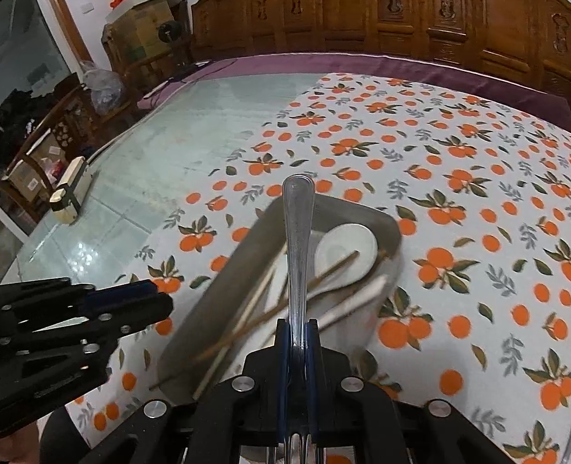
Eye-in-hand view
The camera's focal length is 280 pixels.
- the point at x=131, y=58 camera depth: 139.4 centimeters
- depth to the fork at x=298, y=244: 14.3 centimeters
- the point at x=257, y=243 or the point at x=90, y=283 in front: the point at x=257, y=243
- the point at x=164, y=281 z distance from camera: 30.1 centimeters
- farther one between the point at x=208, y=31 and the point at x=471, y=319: the point at x=208, y=31
